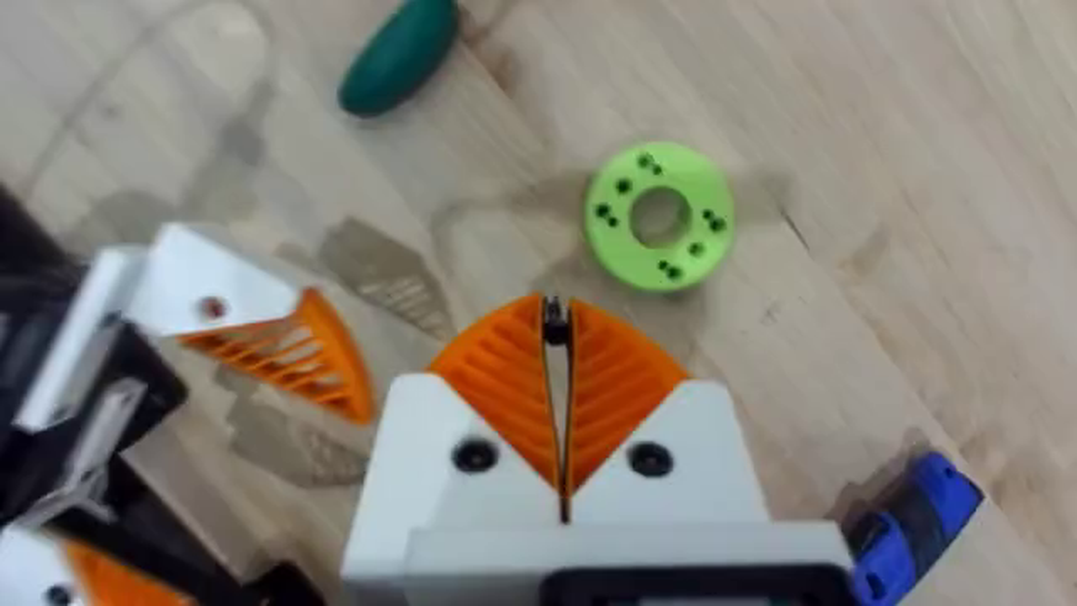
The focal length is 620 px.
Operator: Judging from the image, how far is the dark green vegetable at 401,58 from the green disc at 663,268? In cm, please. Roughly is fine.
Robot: It's about 20 cm.
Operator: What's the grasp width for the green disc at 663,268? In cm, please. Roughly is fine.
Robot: About 9 cm.
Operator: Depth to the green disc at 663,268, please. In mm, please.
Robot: About 375 mm.
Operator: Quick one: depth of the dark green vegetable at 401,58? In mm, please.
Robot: The depth is 346 mm.
